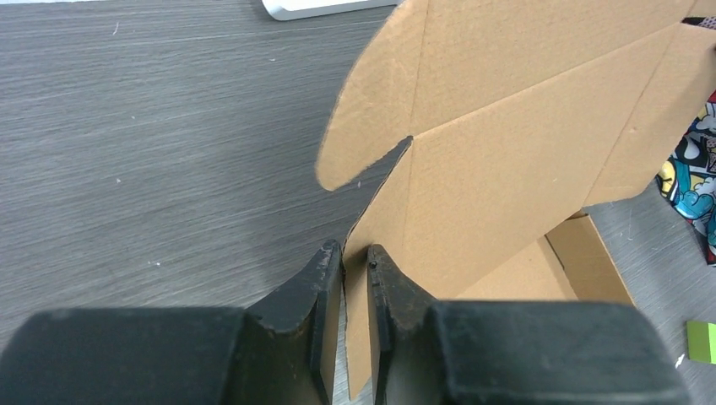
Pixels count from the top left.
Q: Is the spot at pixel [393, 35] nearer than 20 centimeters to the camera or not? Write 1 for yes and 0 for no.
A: 1
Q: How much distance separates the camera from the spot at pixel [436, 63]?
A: 12.5 centimeters.
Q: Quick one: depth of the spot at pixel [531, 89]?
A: 16.5 centimeters.
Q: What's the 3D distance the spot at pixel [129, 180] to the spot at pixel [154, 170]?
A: 2.0 centimeters.
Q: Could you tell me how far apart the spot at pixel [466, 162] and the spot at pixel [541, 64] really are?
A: 5.3 centimeters.
